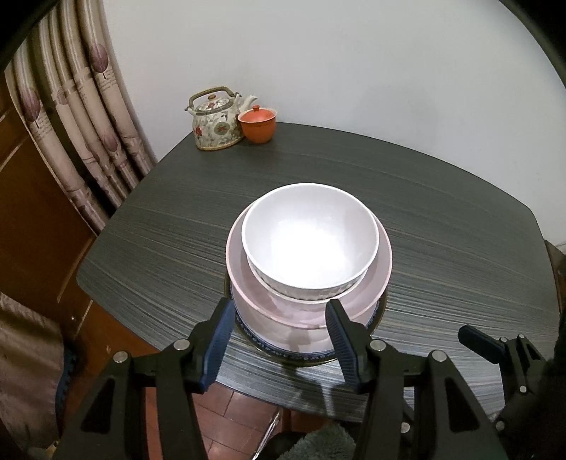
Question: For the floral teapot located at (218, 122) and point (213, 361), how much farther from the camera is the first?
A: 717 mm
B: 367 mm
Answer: B

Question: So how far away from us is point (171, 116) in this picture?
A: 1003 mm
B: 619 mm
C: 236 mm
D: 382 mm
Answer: B

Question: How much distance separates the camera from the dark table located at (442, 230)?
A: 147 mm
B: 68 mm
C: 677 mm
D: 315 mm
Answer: D

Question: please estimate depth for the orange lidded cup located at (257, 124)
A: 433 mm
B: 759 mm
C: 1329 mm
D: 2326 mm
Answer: A

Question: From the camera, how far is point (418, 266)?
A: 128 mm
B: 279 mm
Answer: B

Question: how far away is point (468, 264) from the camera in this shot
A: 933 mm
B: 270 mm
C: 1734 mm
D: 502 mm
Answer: B

